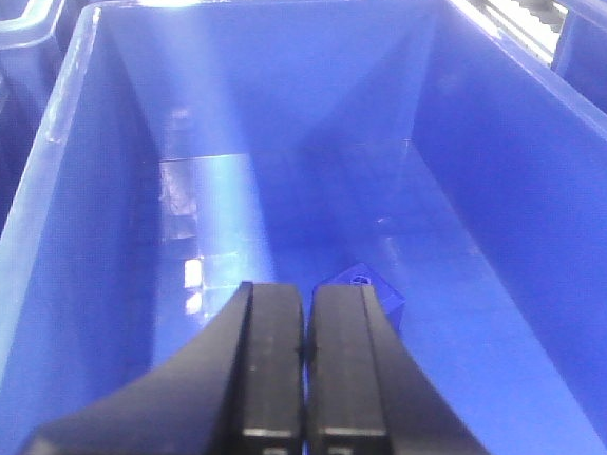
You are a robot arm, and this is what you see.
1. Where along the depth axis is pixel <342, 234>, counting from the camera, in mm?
~493 mm
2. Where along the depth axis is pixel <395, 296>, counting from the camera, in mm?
~343 mm
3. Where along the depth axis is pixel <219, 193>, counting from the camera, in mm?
~534 mm
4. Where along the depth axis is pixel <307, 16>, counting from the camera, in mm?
~500 mm
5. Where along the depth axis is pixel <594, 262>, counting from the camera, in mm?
~342 mm
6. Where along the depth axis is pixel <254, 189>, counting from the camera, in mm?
~540 mm
